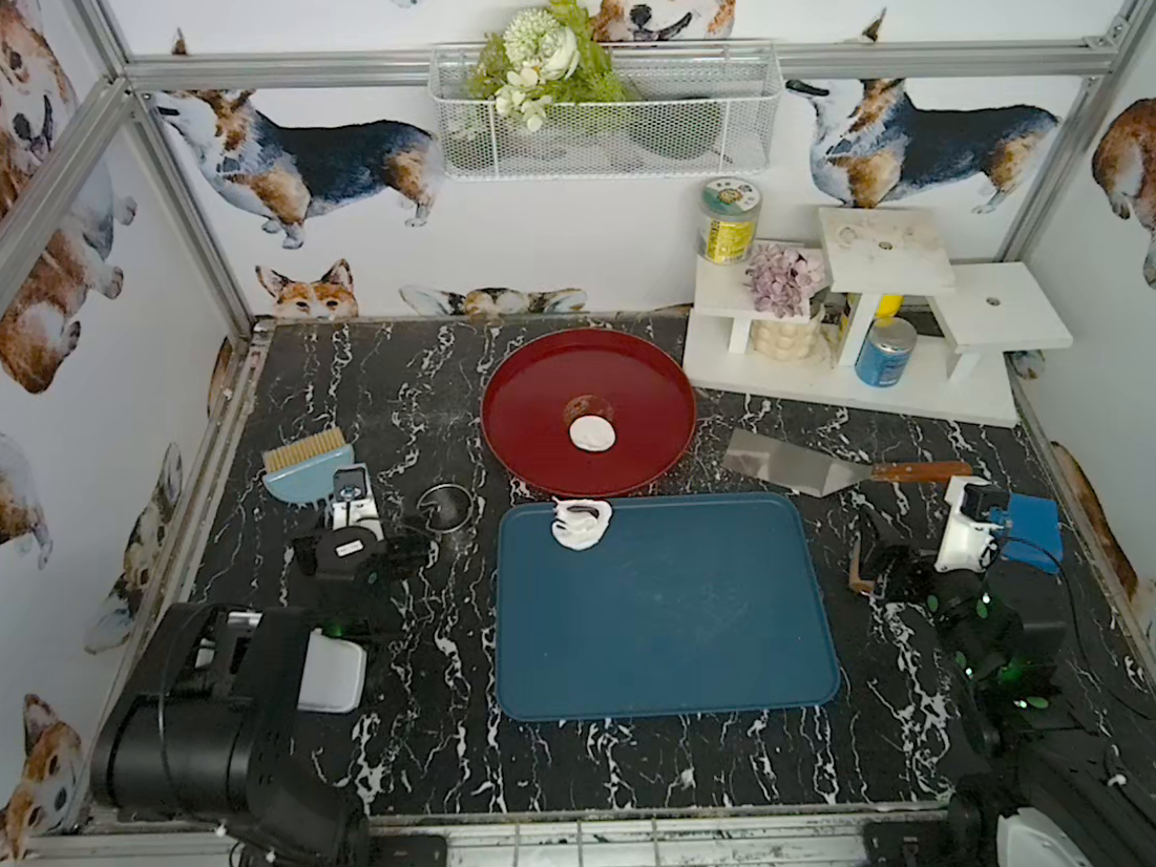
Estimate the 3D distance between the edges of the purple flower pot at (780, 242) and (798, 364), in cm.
23.3
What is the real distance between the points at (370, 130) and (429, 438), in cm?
41.9
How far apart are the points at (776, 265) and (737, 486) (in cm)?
29.3
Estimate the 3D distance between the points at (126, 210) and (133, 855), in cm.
71.7
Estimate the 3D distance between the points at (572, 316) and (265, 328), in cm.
49.1
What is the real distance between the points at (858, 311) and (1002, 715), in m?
0.575
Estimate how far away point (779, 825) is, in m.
0.790
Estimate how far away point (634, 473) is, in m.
1.018
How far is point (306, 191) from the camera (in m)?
1.096
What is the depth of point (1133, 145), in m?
0.958
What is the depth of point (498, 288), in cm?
124.5
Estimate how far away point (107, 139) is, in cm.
89.2
